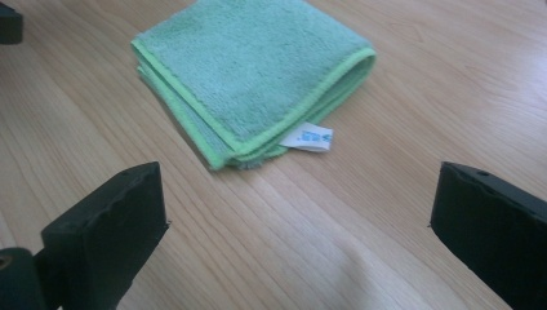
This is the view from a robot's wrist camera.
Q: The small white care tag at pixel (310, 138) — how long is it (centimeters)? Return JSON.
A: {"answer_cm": 2.6}
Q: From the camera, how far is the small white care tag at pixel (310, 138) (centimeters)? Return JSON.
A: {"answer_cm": 17.4}
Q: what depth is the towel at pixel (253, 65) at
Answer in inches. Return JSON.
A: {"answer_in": 7.2}
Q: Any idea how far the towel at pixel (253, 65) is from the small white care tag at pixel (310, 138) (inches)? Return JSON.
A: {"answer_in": 2.4}
